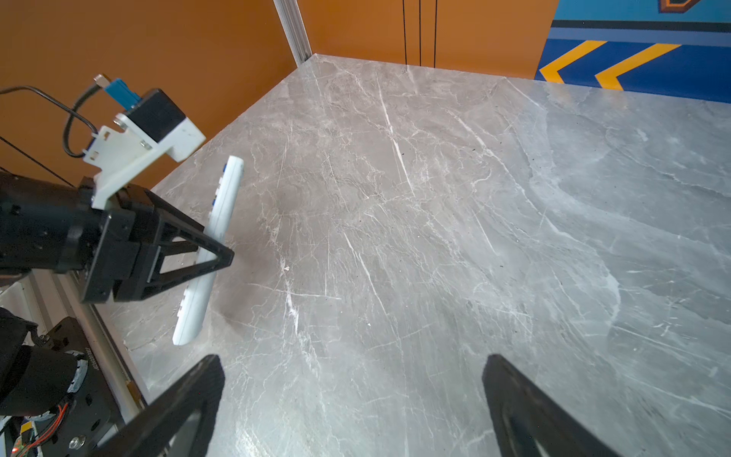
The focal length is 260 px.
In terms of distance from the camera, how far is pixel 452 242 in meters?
0.32

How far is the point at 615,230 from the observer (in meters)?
0.29

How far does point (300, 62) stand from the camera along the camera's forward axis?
78.6 centimetres

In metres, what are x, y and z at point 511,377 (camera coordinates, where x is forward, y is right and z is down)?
(0.081, 0.049, 0.047)

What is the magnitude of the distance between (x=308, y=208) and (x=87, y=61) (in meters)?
0.47

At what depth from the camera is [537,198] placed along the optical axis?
0.33 meters

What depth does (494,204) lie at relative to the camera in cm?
34.0

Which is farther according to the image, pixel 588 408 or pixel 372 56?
pixel 372 56

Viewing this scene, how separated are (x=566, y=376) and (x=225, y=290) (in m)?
0.39

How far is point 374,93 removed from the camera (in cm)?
55.6

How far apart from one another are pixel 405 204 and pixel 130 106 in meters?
0.31

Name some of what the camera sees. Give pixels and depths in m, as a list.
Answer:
- remote control (225, 198): 0.249 m

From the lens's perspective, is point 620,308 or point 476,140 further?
point 476,140

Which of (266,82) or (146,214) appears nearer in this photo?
(146,214)

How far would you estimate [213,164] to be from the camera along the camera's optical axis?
53.6cm

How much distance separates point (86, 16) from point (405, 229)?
633 millimetres

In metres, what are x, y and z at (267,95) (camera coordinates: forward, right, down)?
(0.658, -0.228, -0.302)

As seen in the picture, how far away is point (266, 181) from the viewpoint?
1.533 ft
